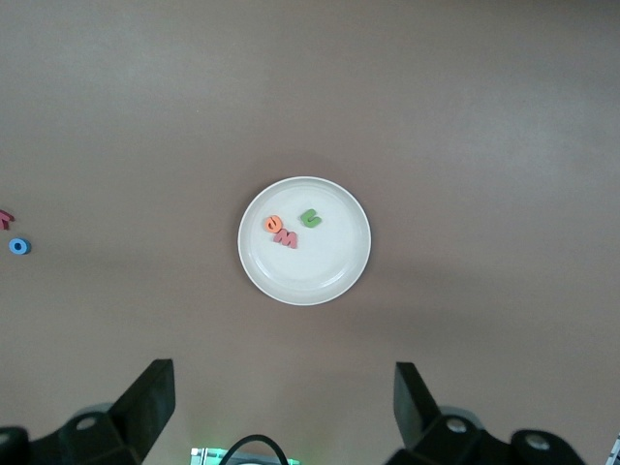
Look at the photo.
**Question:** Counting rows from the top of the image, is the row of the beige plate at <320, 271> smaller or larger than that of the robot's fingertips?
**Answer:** Smaller.

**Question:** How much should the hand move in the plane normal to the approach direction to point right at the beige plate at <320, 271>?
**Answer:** 2.7 cm right, then 4.9 cm down.

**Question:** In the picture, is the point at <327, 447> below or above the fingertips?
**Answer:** Below.

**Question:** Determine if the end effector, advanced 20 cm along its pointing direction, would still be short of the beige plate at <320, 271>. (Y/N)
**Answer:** Y.

